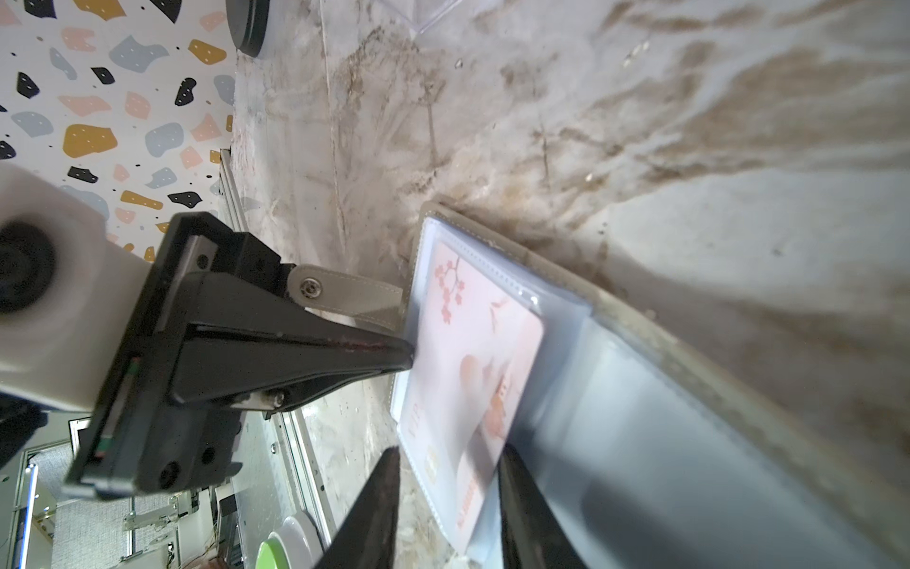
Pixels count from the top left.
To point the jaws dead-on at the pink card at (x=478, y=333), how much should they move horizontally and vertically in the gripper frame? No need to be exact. right 9 mm, up 31 mm
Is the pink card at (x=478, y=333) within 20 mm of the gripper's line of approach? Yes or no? no
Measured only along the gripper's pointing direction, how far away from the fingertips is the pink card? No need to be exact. about 20 mm
